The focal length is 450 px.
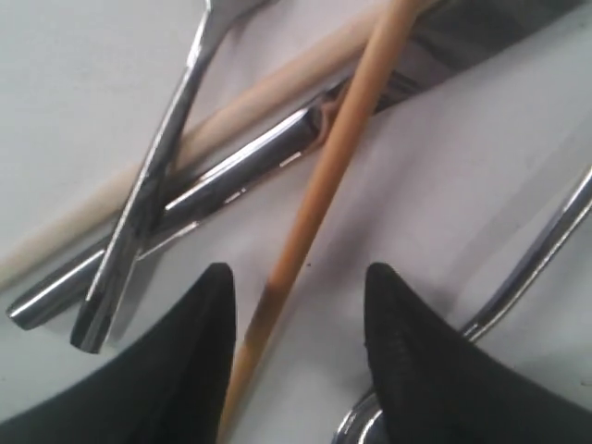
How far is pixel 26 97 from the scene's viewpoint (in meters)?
0.132

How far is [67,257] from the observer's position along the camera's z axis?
148mm

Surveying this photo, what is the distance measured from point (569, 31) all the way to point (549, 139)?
28mm

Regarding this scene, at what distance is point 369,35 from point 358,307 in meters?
0.081

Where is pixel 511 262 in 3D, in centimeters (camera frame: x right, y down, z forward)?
(6.6, 1.6, 13.9)

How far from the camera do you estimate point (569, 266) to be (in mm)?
139

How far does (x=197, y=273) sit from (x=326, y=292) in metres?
0.042

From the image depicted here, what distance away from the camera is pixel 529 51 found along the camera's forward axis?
0.121 metres

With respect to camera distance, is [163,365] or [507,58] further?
[507,58]

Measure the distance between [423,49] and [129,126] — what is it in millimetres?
84

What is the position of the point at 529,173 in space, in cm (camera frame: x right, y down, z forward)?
(6.7, -1.0, 13.1)

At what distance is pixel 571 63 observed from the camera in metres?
0.122

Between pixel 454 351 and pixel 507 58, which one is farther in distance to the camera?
pixel 507 58

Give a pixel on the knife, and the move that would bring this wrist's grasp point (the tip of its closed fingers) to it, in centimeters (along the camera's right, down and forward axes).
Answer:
(222, 186), offset (-2.0, -3.8, 1.1)

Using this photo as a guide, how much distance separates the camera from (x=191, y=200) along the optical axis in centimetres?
13.4

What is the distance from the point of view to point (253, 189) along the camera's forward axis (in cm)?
13.4

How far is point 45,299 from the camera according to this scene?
0.146 m

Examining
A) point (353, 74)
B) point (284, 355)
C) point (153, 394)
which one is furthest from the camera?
point (284, 355)

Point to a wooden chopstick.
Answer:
[324, 176]
